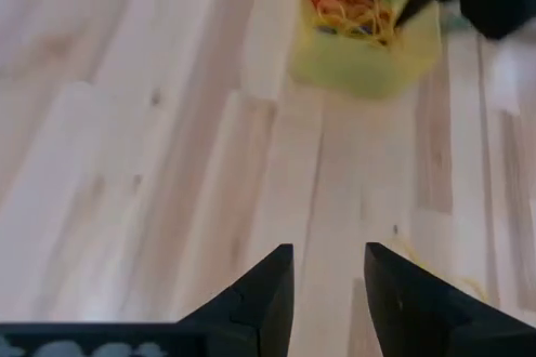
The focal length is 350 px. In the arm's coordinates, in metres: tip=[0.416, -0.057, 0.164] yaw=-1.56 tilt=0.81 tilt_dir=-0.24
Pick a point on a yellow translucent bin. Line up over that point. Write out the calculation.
Yellow translucent bin: pixel (362, 68)
Spot straight below the gripper: (260, 317)
Offset right in the picture ≈ 0.073 m
Offset up in the picture ≈ 0.204 m
Picture right, in the arm's axes = (cos(yaw), sin(yaw)) = (cos(-1.56), sin(-1.56)) = (0.011, -1.000)
Picture up, in the arm's axes = (-sin(yaw), cos(yaw)) = (1.000, 0.011)
Move = offset right × picture right + offset up × picture up = 0.073 × (0.011, -1.000) + 0.204 × (1.000, 0.011) = (0.205, -0.071) m
New position = tip + move = (0.416, -0.057) + (0.205, -0.071) = (0.621, -0.128) m
Length of the move = √(0.205² + (-0.071)²) = 0.217 m
Lined up before the move (within 0.02 m)? 0.217 ≥ 0.02, so no
